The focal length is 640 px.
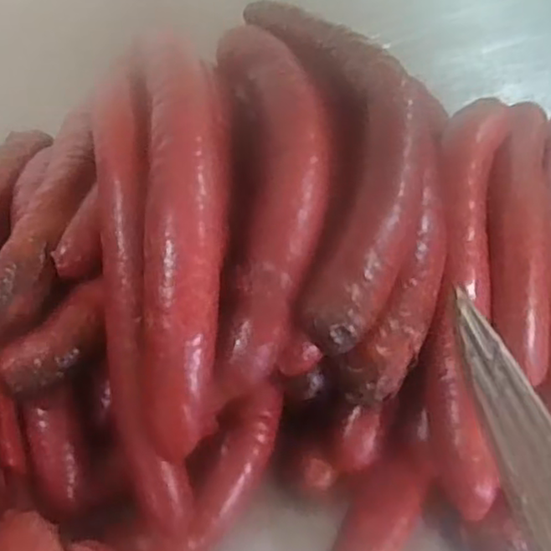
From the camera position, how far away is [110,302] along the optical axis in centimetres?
33.3

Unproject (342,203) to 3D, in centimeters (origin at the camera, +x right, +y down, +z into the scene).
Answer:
(3.5, -4.0, 36.6)

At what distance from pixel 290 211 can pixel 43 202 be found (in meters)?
0.15

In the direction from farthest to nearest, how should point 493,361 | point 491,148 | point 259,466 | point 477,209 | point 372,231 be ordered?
point 491,148, point 477,209, point 259,466, point 372,231, point 493,361

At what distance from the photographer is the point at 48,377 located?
1.090ft

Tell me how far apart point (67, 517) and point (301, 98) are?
11.12 inches

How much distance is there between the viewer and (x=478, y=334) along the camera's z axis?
0.893 ft

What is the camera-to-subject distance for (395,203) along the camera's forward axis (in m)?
0.35

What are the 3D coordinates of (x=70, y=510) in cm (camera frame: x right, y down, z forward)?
(-11.8, 13.4, 36.0)

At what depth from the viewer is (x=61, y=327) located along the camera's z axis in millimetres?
337

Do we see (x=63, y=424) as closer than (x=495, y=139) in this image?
Yes

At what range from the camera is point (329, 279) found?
0.33 meters

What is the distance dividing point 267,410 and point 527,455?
0.17 metres

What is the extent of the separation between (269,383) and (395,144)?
159 mm

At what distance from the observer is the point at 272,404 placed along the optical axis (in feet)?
1.32

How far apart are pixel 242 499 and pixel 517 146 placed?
33.0 centimetres

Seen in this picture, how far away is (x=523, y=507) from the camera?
0.879 feet

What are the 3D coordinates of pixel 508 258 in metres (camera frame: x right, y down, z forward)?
(0.142, -0.012, 0.428)

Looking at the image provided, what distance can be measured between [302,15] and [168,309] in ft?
0.83

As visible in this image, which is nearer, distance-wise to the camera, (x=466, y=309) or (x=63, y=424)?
(x=466, y=309)

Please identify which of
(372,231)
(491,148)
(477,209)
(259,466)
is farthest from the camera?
(491,148)

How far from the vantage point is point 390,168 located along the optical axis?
367 millimetres

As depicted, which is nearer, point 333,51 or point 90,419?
point 90,419
